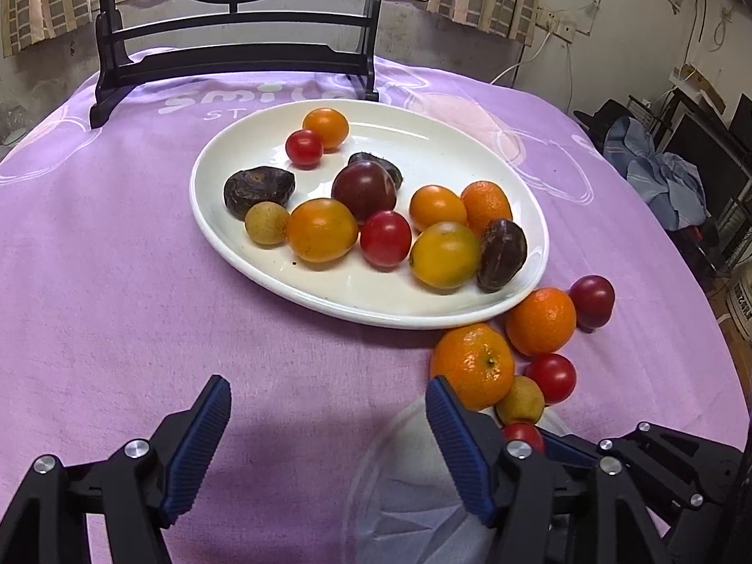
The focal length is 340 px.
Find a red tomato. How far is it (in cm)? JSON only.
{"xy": [386, 236], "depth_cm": 18.3}
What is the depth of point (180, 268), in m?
0.195
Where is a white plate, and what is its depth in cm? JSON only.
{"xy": [426, 148], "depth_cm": 29.3}
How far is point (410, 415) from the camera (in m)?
0.158
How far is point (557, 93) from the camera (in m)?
0.894
